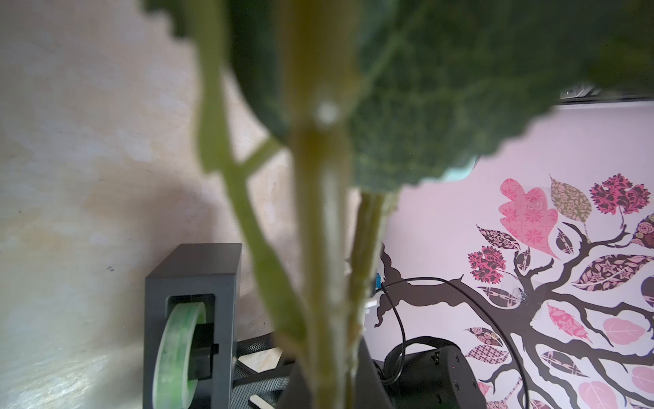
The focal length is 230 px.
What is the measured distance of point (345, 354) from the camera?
0.071 m

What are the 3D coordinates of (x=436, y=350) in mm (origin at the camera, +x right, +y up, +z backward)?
(106, -142, -226)

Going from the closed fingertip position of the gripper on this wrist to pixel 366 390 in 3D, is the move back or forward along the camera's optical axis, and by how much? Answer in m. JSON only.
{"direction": "back", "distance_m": 0.035}

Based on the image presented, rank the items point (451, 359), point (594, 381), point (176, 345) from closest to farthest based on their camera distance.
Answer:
point (176, 345) < point (451, 359) < point (594, 381)

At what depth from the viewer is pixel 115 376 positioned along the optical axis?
0.139 m

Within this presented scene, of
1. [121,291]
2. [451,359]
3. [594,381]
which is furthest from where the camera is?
[594,381]

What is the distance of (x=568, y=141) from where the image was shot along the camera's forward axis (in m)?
0.535

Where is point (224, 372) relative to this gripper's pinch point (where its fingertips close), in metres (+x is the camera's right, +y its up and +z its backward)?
(-0.061, -0.046, -0.038)

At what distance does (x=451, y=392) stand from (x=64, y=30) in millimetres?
334

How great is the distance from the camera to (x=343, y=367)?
0.224ft

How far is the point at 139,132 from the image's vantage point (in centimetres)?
13.7

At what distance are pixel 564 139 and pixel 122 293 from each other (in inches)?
31.89

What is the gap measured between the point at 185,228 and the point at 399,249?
0.610m

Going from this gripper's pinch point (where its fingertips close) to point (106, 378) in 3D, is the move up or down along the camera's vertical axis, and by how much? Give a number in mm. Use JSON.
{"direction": "down", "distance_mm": 51}

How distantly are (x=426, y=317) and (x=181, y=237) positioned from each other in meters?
0.655

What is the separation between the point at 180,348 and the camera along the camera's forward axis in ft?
0.364

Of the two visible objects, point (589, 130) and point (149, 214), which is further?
point (589, 130)

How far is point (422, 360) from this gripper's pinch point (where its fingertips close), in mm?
185

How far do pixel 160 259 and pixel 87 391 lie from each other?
0.234 feet

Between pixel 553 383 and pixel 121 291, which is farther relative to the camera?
pixel 553 383

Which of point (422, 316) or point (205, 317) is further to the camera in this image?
point (422, 316)

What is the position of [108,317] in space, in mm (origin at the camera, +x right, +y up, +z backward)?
(-129, -66, -133)

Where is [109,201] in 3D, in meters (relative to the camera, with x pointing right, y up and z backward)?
(-0.123, -0.002, -0.128)

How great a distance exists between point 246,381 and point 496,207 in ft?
2.137

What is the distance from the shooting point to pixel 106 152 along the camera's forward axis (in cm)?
12.5

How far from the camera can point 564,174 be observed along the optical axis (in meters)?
0.531

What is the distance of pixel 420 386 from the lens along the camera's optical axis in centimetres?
21.0
